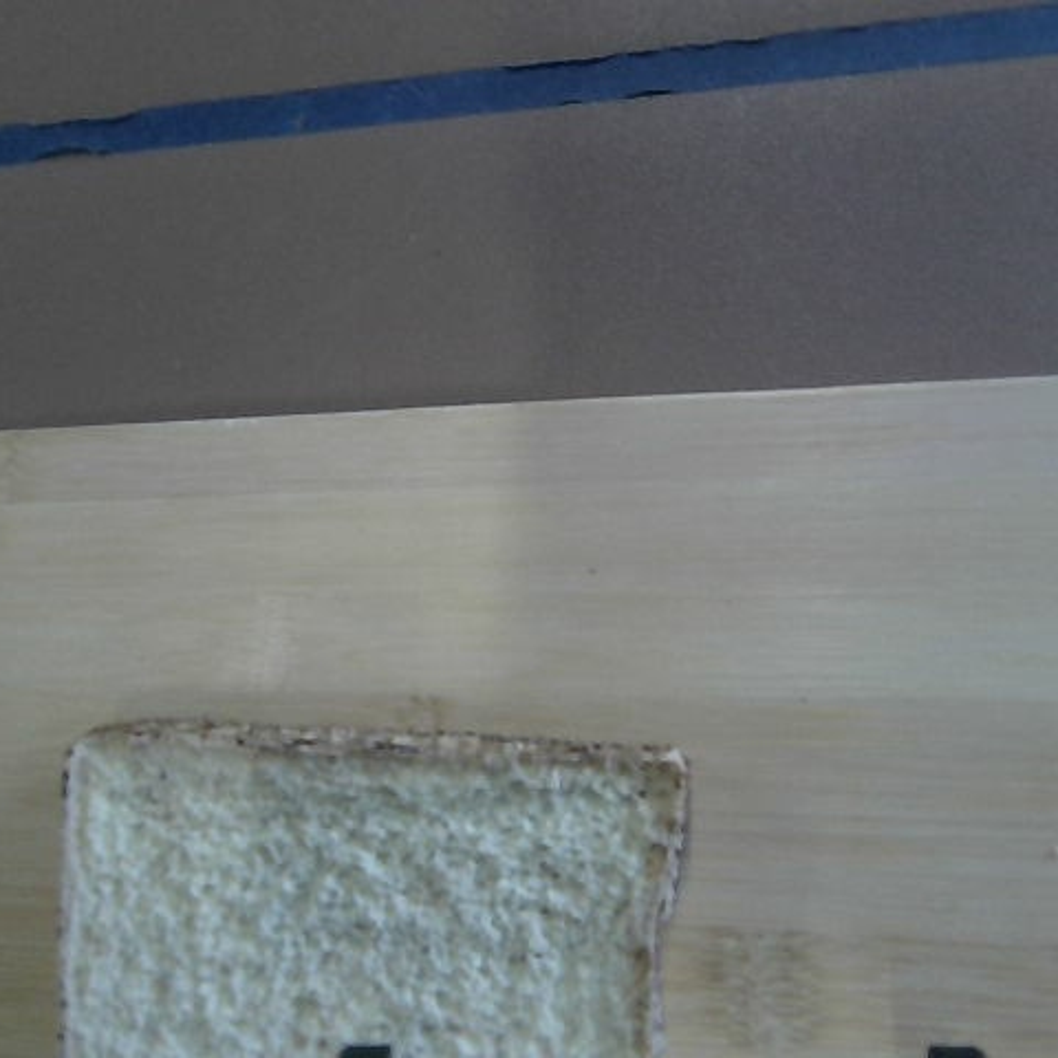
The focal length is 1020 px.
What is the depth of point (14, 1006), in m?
0.198
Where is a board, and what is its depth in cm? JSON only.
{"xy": [944, 627], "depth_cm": 17.3}
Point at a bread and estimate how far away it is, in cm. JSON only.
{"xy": [287, 891], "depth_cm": 18.3}
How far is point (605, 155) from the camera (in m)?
0.207
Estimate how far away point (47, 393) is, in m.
0.226
